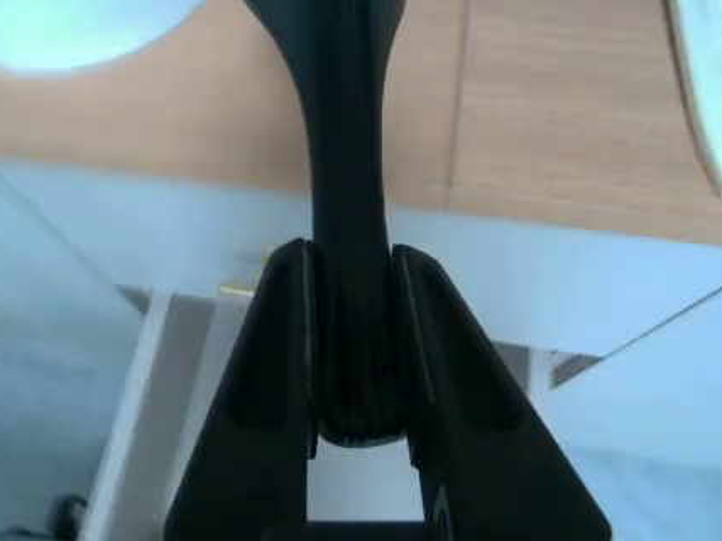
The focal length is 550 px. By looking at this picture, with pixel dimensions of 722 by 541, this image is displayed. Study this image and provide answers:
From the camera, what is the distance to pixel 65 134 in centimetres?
24.7

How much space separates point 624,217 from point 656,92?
74 mm

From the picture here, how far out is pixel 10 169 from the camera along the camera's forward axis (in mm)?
252

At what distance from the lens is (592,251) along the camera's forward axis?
0.879 feet

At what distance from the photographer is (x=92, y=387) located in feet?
3.312

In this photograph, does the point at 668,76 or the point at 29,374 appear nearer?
the point at 668,76

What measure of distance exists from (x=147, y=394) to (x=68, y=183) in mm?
262

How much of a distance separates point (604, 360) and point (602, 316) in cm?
11.5

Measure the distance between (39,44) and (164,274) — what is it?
0.579 feet

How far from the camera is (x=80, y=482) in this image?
0.943m

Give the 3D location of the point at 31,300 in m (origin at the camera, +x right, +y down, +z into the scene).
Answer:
(-0.307, 0.028, 0.482)

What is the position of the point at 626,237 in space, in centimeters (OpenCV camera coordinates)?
(11.5, -1.4, 25.2)

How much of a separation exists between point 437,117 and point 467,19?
68mm

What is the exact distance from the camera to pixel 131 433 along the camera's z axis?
1.470 feet

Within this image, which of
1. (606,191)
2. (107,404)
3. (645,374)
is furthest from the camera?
(107,404)

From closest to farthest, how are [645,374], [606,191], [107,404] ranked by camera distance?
1. [606,191]
2. [645,374]
3. [107,404]

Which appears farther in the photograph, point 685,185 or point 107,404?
point 107,404

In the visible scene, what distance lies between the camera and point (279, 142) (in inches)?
9.91

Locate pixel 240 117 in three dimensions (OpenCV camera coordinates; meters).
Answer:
(-0.058, -0.072, 0.257)

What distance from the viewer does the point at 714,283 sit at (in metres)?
0.288

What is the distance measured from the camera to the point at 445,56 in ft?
0.912

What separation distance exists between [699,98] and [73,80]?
29.1cm
